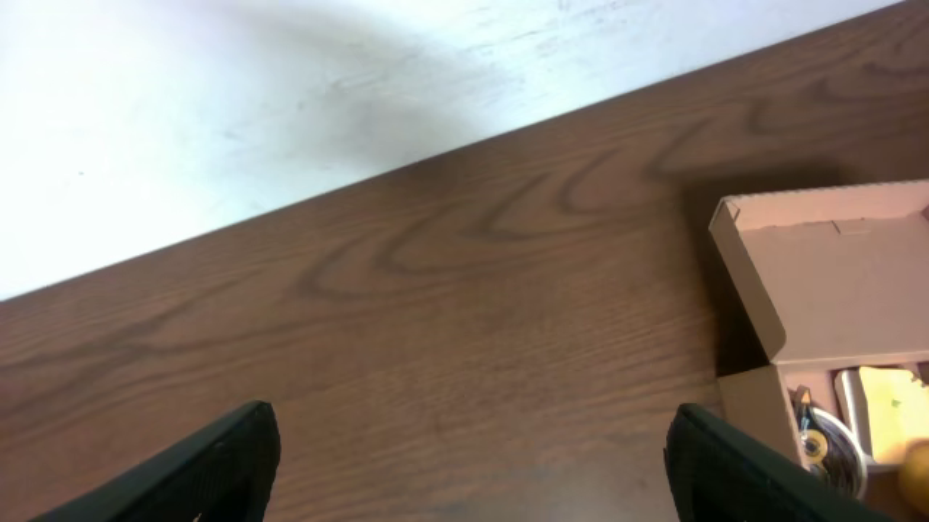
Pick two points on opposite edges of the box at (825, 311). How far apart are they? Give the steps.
Real span ≈ 20.4 cm
Edge pixels: (818, 190), (831, 411)
Apparent span = sqrt((831 - 818)^2 + (411 - 190)^2) = 221 px
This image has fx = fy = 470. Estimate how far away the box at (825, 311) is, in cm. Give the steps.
Depth = focal length * real span / apparent span = 470 * 20.4 / 221 = 43.4 cm
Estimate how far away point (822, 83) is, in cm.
55.0
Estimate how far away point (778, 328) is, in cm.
35.1
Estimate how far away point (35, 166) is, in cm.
36.8
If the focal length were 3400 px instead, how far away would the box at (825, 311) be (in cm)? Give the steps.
Depth = focal length * real span / apparent span = 3400 * 20.4 / 221 = 313.8 cm
